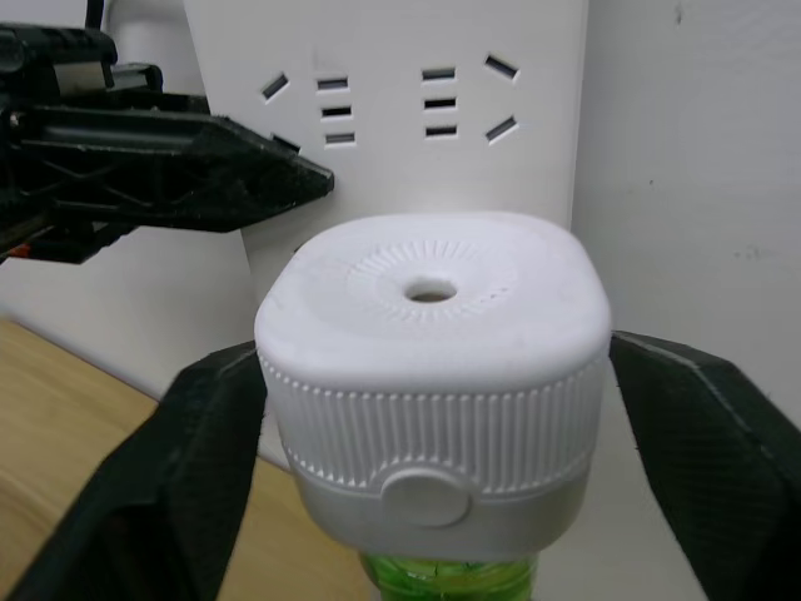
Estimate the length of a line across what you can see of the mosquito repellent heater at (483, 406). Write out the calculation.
Real size ≈ 5.1 cm
Endpoints: (272, 406), (600, 406)
Size in the image = 600 - 272 = 328 px
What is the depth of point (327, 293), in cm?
8.5
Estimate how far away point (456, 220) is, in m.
0.108
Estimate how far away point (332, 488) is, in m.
0.076
